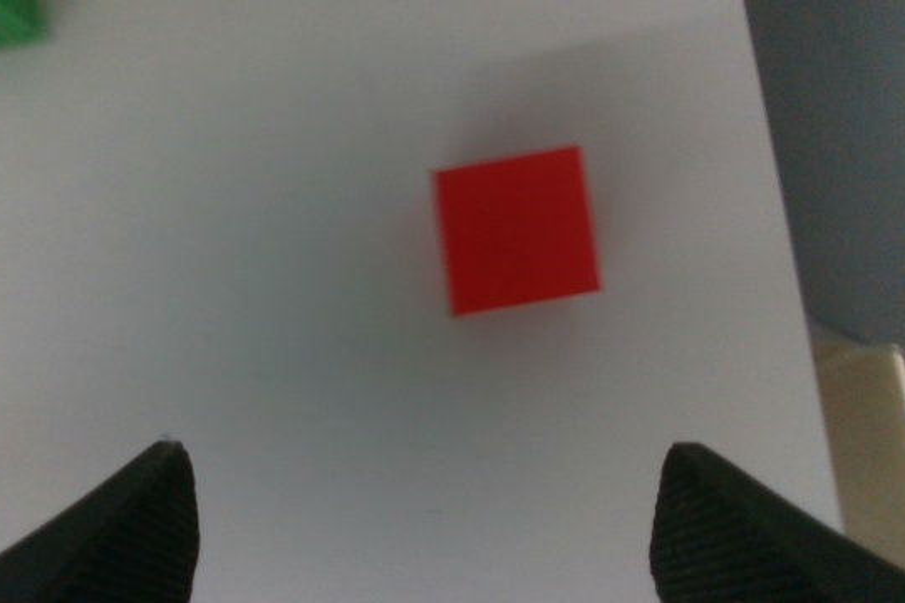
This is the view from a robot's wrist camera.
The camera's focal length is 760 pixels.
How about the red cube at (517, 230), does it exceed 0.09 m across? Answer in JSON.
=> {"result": false}
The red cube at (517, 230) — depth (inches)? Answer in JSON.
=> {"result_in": 9.5}
